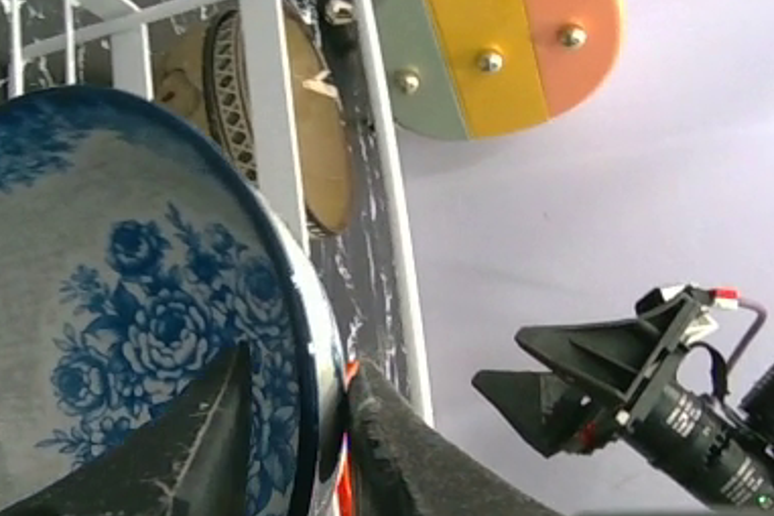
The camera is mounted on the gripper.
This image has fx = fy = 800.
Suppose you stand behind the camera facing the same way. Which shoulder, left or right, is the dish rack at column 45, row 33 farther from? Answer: Right.
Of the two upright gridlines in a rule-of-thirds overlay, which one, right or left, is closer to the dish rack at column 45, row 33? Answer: Left.
